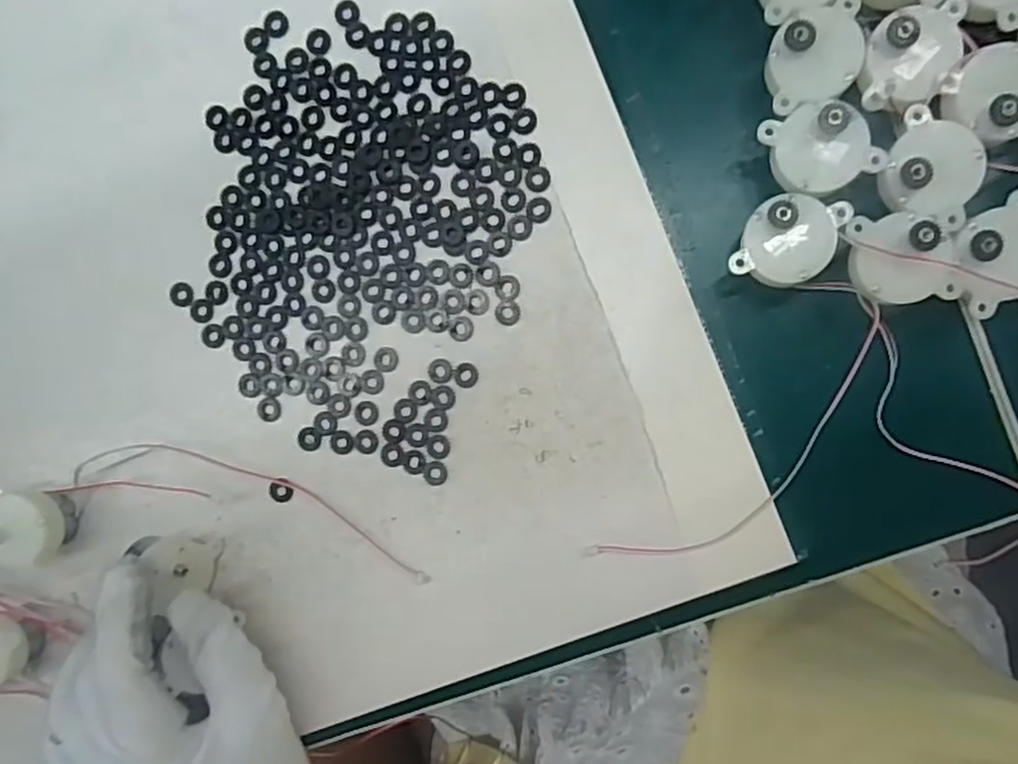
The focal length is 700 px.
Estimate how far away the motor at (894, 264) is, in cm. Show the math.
Edge pixels: (847, 260), (953, 260)
Physical span ≈ 3.9 cm
Apparent span = 953 - 847 = 106 px
Depth = focal length · physical span / apparent span = 700 · 3.9 / 106 = 25.8 cm
